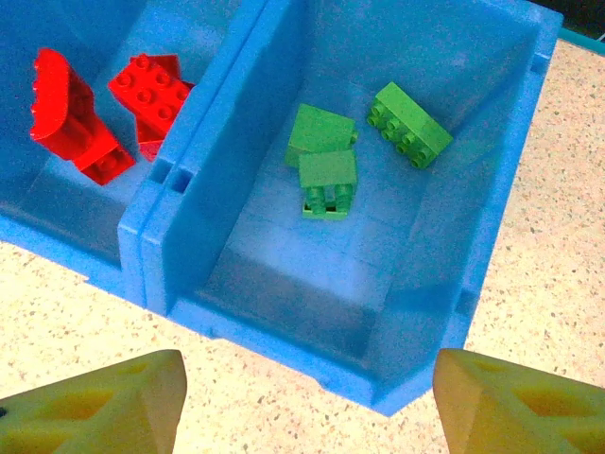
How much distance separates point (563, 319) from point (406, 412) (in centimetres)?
14.1

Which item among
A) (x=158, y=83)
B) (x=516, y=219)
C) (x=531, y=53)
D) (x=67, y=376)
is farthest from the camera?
(x=516, y=219)

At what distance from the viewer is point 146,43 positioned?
30.9 cm

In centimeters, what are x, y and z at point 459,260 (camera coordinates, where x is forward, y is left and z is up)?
(18.3, -7.7, -1.5)

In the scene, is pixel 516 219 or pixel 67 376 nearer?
pixel 67 376

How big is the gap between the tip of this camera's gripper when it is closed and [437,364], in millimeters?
32

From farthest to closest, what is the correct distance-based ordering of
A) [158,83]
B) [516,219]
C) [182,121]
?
[516,219] > [158,83] > [182,121]

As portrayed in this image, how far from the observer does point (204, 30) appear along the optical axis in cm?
31.3

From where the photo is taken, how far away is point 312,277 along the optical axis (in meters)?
0.274

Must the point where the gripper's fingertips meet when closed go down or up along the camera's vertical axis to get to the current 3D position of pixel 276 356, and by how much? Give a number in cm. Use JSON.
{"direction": "down", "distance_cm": 3.8}

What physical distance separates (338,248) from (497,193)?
125 mm

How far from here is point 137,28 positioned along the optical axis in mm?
309

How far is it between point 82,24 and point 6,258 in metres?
0.179

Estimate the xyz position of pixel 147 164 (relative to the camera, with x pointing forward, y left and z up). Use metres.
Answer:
(0.287, 0.121, 0.052)

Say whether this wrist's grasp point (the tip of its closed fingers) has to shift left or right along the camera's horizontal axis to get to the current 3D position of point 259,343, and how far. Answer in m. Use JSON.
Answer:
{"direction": "left", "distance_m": 0.027}

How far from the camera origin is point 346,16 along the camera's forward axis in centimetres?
24.6

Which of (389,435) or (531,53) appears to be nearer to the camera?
(531,53)

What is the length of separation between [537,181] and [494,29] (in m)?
0.143

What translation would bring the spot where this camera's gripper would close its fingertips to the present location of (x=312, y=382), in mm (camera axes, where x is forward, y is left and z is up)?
(168, -5, -73)

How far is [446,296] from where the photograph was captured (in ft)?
0.590

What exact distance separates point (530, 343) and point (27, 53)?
39.7cm

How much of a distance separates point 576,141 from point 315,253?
0.245 meters

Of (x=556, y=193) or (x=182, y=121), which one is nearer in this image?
(x=182, y=121)

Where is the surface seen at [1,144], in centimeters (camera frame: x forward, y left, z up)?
(23.7, 19.6, 5.6)

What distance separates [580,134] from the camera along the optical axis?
314 mm

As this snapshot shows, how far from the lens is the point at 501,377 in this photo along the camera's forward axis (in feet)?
0.239

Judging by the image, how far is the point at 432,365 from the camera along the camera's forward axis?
164 millimetres
